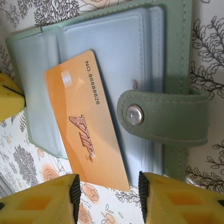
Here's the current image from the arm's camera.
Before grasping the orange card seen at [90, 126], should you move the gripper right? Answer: No
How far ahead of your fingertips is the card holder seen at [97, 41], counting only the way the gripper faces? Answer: Approximately 3.7 cm
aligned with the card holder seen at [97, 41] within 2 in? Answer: No
